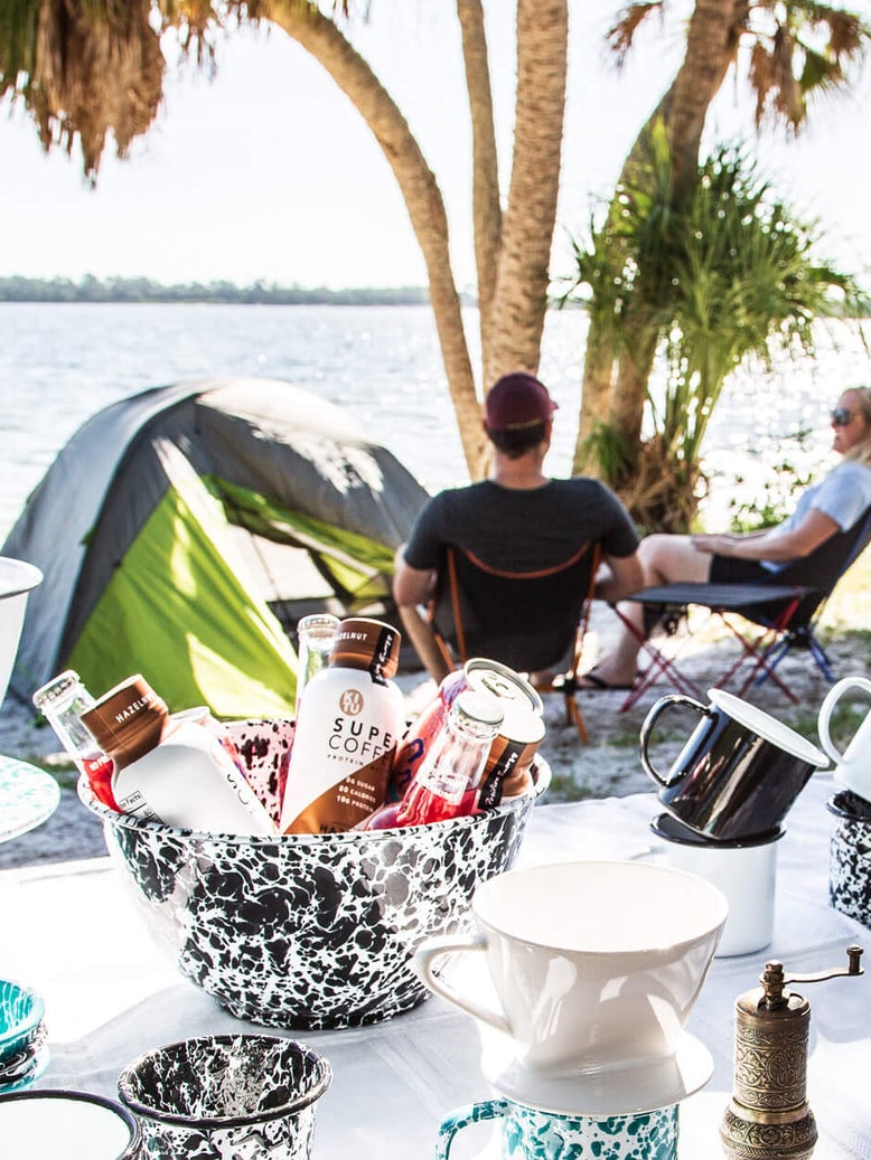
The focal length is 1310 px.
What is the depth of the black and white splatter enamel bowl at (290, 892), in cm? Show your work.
Edges: (78, 780), (518, 854)
Physical span ≈ 31.8 cm
Span in the image = √((518 - 78)² + (854 - 780)²) = 446 px
Distance = focal length · physical span / span in the image = 1310 · 31.8 / 446 = 93.4 cm
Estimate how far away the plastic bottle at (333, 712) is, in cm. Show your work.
Edges: (362, 618), (328, 834)
Physical span ≈ 16.8 cm
Span in the image = √((362 - 328)² + (834 - 618)²) = 219 px
Distance = focal length · physical span / span in the image = 1310 · 16.8 / 219 = 100.5 cm
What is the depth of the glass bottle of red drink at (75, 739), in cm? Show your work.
Edges: (43, 684), (115, 809)
Physical span ≈ 10.4 cm
Span in the image = √((115 - 43)² + (809 - 684)²) = 144 px
Distance = focal length · physical span / span in the image = 1310 · 10.4 / 144 = 94.6 cm
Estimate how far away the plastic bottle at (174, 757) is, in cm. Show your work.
Edges: (134, 675), (229, 834)
Physical span ≈ 13.1 cm
Span in the image = √((229 - 134)² + (834 - 675)²) = 185 px
Distance = focal length · physical span / span in the image = 1310 · 13.1 / 185 = 92.8 cm
